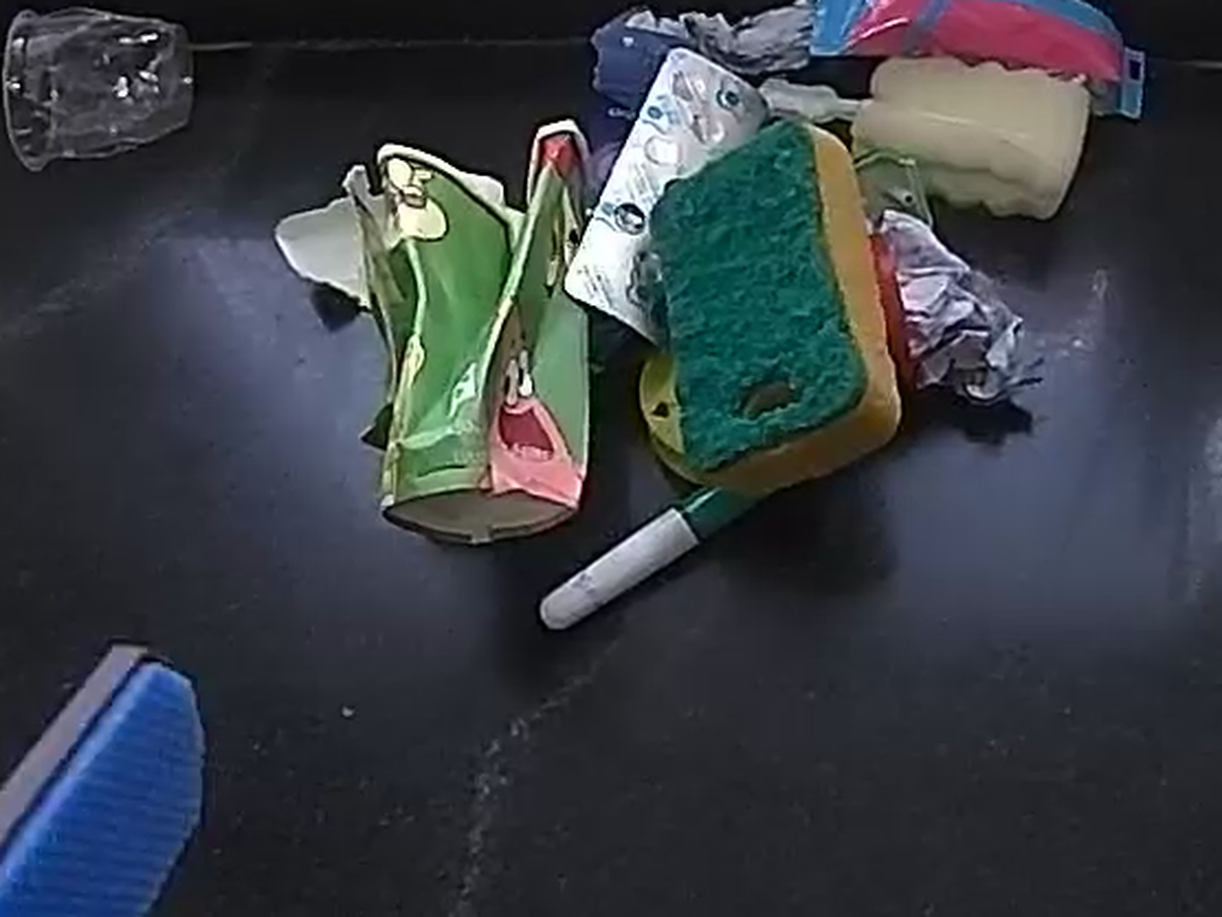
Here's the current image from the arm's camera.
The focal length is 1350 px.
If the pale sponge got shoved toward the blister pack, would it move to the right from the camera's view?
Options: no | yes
no

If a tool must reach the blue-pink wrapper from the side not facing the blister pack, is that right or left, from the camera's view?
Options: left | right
right

